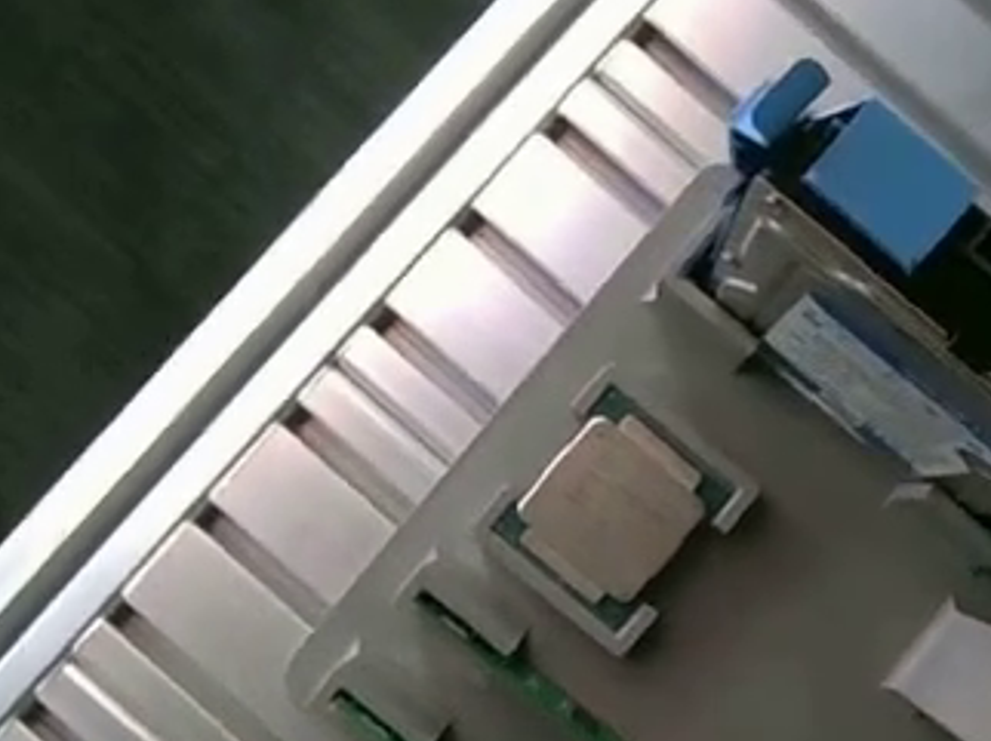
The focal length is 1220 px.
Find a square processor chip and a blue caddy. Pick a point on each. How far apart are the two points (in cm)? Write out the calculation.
Square processor chip: at (613, 505), depth ≈ 35.0 cm
Blue caddy: at (897, 189), depth ≈ 21.4 cm
Gap across the image ≈ 8.4 cm
Depth gap = 35.0 - 21.4 = 13.6 cm
Distance = √(gap across the image² + depth gap²) = √(8.4² + 13.6²) = 16.0 cm
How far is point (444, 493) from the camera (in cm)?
36.3
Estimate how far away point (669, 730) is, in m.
0.36
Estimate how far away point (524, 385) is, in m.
0.36
